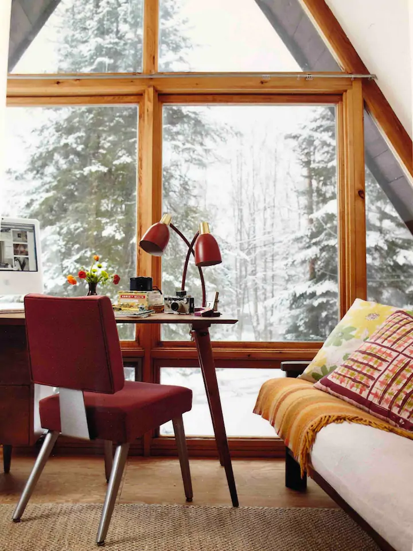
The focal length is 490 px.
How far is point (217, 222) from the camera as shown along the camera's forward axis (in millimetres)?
2885

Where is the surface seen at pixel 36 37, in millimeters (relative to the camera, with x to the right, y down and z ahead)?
(-1001, -1407, 2896)

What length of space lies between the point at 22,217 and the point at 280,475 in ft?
6.64

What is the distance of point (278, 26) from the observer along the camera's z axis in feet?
9.46

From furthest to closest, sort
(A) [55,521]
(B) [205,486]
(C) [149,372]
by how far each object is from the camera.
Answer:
(C) [149,372] → (B) [205,486] → (A) [55,521]

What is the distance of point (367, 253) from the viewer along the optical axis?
2830 mm

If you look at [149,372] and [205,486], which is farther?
[149,372]

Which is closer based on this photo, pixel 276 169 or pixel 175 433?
pixel 175 433

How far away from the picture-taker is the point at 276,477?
2.43 meters

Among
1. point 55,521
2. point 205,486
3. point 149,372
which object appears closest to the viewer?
point 55,521

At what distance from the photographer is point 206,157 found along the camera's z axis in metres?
2.89

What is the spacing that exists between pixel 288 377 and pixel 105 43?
2.19 m

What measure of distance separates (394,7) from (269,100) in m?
0.79

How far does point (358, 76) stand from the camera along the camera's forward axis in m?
2.79

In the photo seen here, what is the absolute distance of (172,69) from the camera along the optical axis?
2.89 metres

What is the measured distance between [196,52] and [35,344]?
200cm

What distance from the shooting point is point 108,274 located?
289 centimetres

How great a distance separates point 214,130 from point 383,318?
1474 mm

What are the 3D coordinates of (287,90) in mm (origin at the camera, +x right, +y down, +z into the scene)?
(468, -1073, 2846)

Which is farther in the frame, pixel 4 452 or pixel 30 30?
pixel 30 30

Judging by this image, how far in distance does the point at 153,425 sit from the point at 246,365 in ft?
3.43

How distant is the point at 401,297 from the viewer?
2.79 m

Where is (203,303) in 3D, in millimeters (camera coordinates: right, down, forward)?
(-16, 140, 2410)
